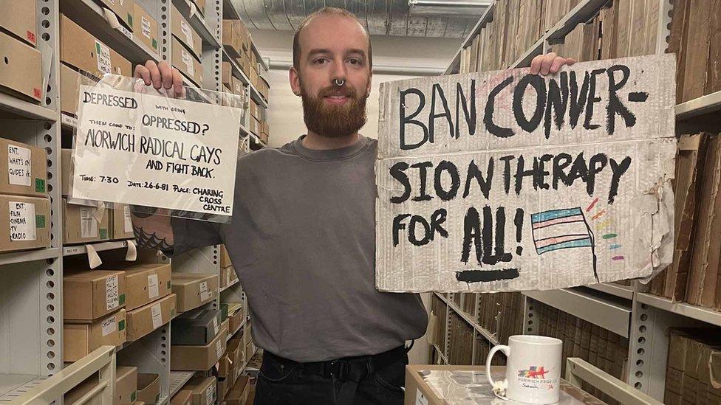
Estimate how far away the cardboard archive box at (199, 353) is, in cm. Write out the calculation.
Edge pixels: (170, 362), (227, 338)
Actual span ~ 27.6 cm
Span in pixels = sqrt((227 - 170)**2 + (362 - 338)**2) = 62 px
Focal length ~ 490 px
Depth = focal length * actual span / span in pixels = 490 * 27.6 / 62 = 218.1 cm
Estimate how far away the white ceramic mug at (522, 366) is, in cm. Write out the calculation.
Edge pixels: (485, 369), (561, 369)
Actual span ~ 11.1 cm
Span in pixels = 561 - 485 = 76 px
Depth = focal length * actual span / span in pixels = 490 * 11.1 / 76 = 71.6 cm
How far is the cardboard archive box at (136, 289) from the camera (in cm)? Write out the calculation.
Edge pixels: (107, 267), (171, 267)
Actual span ~ 21.2 cm
Span in pixels = 171 - 107 = 64 px
Depth = focal length * actual span / span in pixels = 490 * 21.2 / 64 = 162.3 cm
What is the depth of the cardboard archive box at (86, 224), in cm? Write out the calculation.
Edge pixels: (62, 221), (109, 222)
Actual span ~ 12.5 cm
Span in pixels = sqrt((109 - 62)**2 + (222 - 221)**2) = 47 px
Depth = focal length * actual span / span in pixels = 490 * 12.5 / 47 = 130.3 cm
